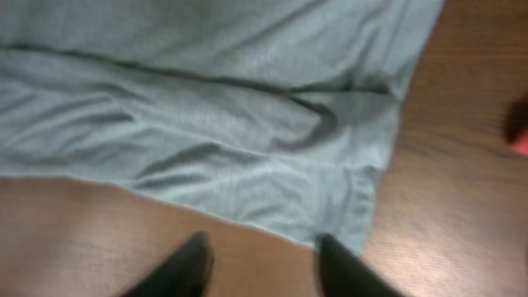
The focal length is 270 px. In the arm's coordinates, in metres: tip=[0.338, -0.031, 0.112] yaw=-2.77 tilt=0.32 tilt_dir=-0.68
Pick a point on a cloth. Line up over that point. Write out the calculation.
Cloth: pixel (211, 103)
Where the gripper would land: (286, 170)
Offset right in the image ≈ -0.059 m
Offset up in the image ≈ 0.051 m
Image right, in the arm's axes = (cos(yaw), sin(yaw)) = (cos(-2.77), sin(-2.77)) = (-0.932, -0.363)
Image up, in the arm's axes = (-sin(yaw), cos(yaw)) = (0.363, -0.932)
Move = offset right × image right + offset up × image up = -0.059 × (-0.932, -0.363) + 0.051 × (0.363, -0.932) = (0.074, -0.026) m
Target = tip + move = (0.338, -0.031) + (0.074, -0.026) = (0.412, -0.057) m
Distance to move = √(0.074² + (-0.026)²) = 0.078 m
Already lined up (within 0.02 m)? 0.078 ≥ 0.02, so no
